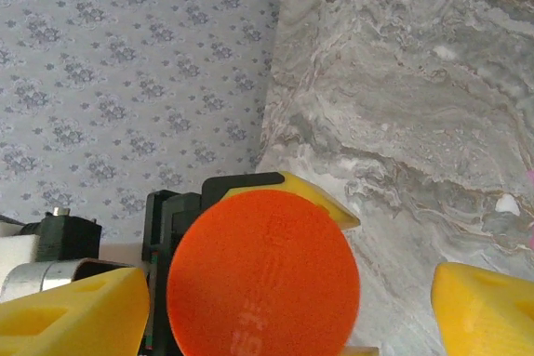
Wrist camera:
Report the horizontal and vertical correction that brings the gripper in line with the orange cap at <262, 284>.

left by 0.007 metres, down by 0.002 metres

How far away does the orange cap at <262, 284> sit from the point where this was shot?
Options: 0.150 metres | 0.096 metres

0.096 metres

